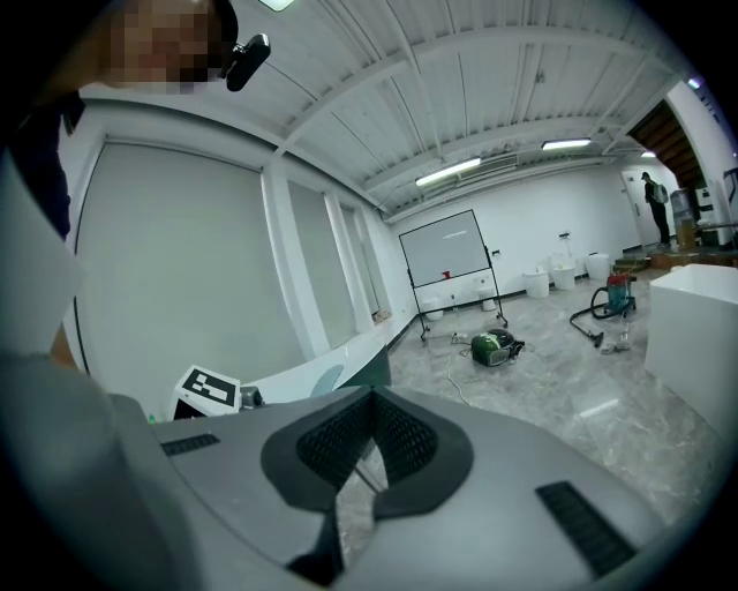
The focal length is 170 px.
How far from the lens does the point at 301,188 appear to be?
2047 millimetres

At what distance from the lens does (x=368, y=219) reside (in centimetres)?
326.3

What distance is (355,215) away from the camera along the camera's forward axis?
125.01 inches

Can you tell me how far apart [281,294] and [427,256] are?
216.5 centimetres

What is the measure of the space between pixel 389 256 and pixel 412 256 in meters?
1.01

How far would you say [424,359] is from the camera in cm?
206.5

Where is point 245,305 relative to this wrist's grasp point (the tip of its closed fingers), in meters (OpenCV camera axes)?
(-1.038, 0.012, 1.134)

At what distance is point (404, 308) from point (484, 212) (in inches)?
116.63

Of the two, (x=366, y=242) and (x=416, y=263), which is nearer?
(x=416, y=263)

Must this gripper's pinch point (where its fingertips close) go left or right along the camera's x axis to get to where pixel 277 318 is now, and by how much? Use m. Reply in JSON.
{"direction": "left", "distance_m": 0.867}

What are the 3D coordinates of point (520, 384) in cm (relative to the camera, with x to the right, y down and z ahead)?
(114.5, 67.7, 101.6)

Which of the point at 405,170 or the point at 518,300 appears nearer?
the point at 405,170

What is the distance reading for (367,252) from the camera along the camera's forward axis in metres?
3.21

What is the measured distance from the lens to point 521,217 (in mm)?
3039

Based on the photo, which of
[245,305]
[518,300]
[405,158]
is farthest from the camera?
[518,300]

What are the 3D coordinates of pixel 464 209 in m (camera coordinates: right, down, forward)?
(2.182, -2.093, 3.605)

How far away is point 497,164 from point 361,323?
4.11 meters

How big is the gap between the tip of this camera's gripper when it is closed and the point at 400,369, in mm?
2070

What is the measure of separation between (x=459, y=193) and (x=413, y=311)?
9.781ft

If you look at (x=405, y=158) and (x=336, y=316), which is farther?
(x=405, y=158)

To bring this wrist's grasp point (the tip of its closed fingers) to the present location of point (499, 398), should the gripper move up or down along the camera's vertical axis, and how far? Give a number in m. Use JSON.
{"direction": "down", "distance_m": 0.688}

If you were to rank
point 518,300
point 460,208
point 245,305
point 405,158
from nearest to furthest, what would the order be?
point 245,305 < point 405,158 < point 518,300 < point 460,208

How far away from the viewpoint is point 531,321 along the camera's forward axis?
1.93m

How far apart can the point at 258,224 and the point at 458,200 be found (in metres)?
4.16

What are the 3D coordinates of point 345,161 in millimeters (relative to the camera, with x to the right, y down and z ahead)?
(-411, -2073, 2232)

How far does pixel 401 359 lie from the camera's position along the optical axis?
2.27 metres

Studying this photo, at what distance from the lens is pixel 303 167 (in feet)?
6.29
